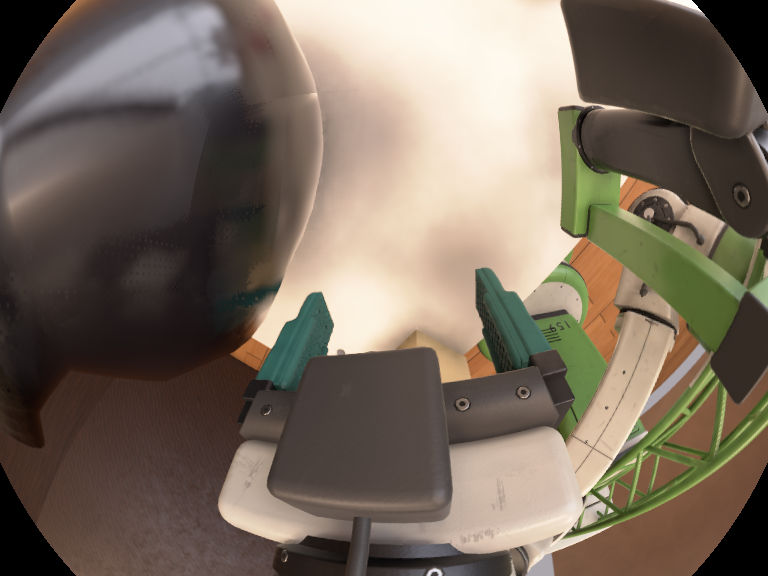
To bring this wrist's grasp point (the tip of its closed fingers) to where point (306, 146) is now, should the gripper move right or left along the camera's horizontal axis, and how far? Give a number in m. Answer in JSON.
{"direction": "left", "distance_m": 0.041}

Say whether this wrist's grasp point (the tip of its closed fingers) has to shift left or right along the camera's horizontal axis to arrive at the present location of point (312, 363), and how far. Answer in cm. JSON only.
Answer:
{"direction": "left", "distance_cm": 2.7}

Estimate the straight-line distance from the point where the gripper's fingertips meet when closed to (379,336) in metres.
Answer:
0.171

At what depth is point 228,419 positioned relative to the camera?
4.003 ft

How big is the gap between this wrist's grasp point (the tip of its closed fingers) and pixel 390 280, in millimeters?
119

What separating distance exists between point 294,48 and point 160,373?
152 mm

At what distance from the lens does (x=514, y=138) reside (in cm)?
18.8

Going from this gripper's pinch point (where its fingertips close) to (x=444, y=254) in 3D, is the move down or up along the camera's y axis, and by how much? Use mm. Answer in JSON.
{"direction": "up", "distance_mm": 42}

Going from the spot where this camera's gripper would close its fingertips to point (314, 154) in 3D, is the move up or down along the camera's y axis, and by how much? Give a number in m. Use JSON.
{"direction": "up", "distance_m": 0.072}

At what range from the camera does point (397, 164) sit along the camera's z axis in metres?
0.213

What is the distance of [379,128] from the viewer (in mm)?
196

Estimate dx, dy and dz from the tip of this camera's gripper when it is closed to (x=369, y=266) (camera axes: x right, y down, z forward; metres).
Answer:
(-0.025, -0.030, 0.111)

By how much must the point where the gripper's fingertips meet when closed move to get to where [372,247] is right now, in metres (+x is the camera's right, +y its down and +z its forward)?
(-0.022, -0.048, 0.100)

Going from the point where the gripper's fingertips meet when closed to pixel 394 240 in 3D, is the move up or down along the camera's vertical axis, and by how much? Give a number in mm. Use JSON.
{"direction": "up", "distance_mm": 55}

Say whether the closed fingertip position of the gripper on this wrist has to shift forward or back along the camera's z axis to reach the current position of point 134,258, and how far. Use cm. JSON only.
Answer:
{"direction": "back", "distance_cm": 11.2}

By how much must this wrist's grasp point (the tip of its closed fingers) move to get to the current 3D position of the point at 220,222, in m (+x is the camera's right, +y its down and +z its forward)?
(-0.059, -0.027, -0.094)

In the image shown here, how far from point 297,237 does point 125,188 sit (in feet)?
0.272

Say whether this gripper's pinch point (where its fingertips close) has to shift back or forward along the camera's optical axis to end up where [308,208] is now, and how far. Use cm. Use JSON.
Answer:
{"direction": "back", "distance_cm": 3.0}

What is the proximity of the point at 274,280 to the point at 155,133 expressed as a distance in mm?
76

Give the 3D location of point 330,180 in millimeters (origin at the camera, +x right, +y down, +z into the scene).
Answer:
(-51, -102, 224)
